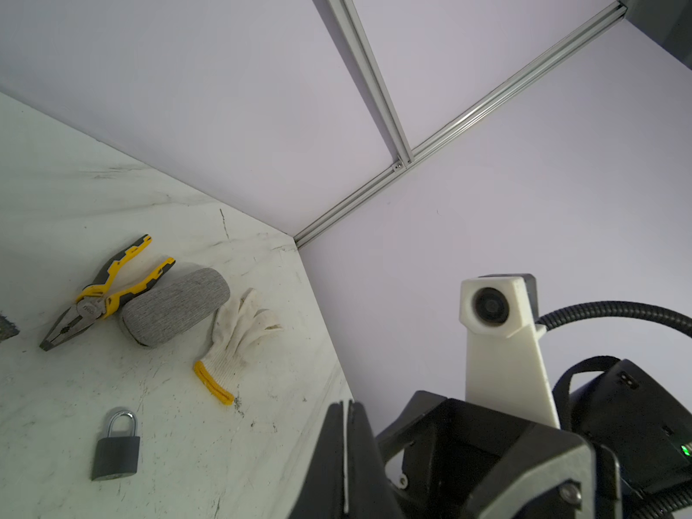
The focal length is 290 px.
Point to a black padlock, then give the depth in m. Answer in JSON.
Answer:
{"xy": [116, 453], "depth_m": 0.257}

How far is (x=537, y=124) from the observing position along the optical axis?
0.690 meters

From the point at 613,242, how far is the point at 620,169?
148mm

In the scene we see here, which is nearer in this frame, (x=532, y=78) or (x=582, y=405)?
(x=582, y=405)

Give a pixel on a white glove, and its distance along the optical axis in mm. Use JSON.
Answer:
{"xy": [237, 342], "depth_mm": 439}

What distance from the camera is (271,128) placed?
0.554m

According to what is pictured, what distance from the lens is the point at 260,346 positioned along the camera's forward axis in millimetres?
496

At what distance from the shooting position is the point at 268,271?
641 millimetres

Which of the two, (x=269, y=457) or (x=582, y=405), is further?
(x=269, y=457)

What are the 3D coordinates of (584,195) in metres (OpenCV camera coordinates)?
(0.517, -0.130, 0.628)

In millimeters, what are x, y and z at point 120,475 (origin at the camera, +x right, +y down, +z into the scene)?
(-195, 175, 256)

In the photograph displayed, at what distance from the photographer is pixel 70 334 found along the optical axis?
0.877ft

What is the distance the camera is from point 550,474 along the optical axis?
4.52 inches

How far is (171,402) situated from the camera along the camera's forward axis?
0.329 meters

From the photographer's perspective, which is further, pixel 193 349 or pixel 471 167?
pixel 471 167

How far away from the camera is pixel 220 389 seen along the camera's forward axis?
38.0 cm

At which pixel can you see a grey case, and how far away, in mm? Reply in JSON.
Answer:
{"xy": [174, 305], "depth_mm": 351}

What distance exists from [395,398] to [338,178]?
0.535 m

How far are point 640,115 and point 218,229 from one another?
2.960 feet

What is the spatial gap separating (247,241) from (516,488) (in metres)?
0.601
